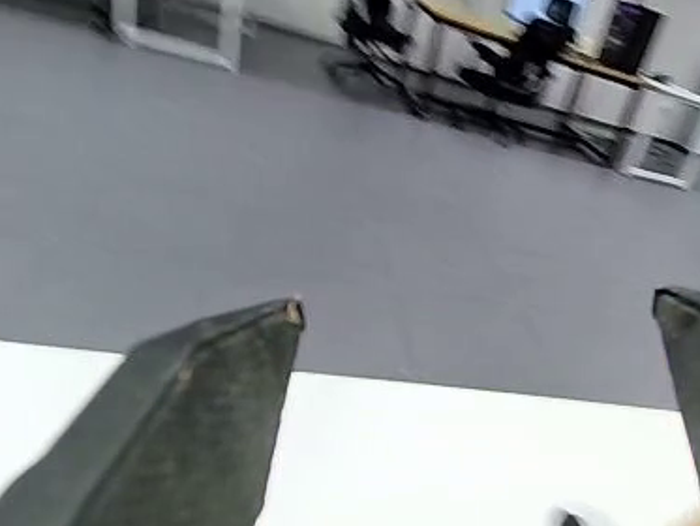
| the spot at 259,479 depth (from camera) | 89 millimeters |
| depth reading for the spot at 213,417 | 75 millimeters |
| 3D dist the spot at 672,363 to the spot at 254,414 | 68 millimeters |
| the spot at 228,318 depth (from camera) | 86 millimeters |
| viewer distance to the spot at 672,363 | 86 millimeters |
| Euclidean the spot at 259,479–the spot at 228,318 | 26 millimeters |
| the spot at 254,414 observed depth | 88 millimeters |
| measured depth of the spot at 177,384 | 69 millimeters |
